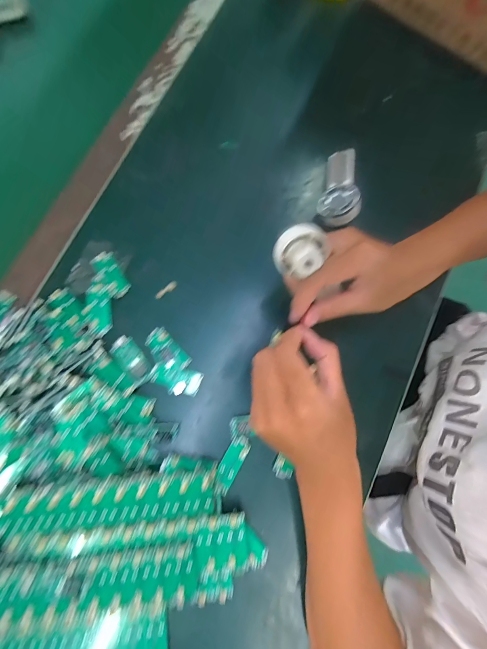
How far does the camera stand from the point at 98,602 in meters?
0.27

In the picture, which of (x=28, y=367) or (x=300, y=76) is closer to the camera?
(x=28, y=367)

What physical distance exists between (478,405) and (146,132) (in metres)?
0.46

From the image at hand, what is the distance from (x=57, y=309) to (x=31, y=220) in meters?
0.26

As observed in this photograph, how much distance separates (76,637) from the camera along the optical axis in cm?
26.8

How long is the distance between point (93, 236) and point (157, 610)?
37.0 cm

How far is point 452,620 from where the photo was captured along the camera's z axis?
224 millimetres

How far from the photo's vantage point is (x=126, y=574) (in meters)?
0.26

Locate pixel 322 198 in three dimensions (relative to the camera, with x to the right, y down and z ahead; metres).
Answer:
(0.086, -0.137, 0.327)

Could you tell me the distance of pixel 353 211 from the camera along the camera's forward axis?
0.32m

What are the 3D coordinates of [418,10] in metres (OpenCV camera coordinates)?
(0.207, -0.372, 0.357)

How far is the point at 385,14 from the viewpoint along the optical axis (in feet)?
1.27

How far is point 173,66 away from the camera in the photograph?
1.250 ft

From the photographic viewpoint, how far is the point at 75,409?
28.2 cm

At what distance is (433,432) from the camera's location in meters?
0.30

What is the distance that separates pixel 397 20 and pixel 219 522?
61.6 centimetres

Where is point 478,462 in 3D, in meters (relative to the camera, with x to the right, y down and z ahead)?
(0.188, 0.111, 0.241)

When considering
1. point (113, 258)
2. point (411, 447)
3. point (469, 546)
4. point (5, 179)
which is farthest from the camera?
point (5, 179)

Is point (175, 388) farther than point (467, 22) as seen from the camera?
No

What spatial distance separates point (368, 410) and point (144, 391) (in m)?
0.24

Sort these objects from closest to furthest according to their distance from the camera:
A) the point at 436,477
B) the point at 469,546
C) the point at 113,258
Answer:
the point at 469,546 < the point at 436,477 < the point at 113,258

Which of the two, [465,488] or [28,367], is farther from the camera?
[28,367]

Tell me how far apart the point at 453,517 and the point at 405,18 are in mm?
550
